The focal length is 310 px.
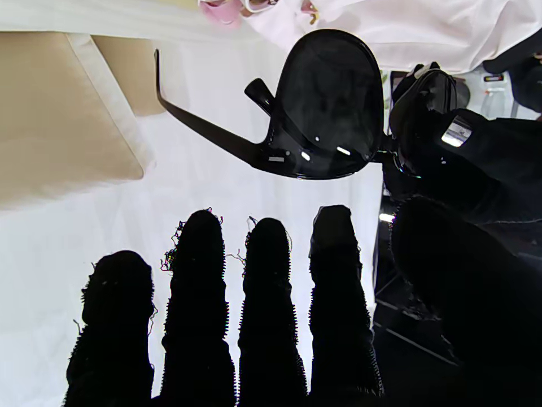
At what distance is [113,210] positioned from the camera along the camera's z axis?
0.47 metres

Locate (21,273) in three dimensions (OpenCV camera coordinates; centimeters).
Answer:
(-32.5, 9.1, 38.7)

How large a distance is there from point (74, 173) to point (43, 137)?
0.190 ft

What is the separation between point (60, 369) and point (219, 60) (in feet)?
1.90

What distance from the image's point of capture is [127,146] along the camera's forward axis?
1.528 feet

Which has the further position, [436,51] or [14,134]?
[436,51]

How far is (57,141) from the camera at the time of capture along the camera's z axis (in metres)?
0.40

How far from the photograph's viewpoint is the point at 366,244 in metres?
1.20

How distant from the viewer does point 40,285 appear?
40.5 centimetres

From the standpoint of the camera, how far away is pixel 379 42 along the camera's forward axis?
0.48 metres

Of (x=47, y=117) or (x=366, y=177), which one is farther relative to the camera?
(x=366, y=177)

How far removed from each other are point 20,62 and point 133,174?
0.636 feet

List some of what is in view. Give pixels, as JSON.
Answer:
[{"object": "free lens", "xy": [328, 107]}]

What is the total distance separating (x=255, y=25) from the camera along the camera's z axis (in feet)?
1.43

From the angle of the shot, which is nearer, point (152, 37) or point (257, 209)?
point (152, 37)

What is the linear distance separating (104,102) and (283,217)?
0.48 m

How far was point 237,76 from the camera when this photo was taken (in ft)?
2.08

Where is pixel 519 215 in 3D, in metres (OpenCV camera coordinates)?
(0.159, 0.007, 0.201)
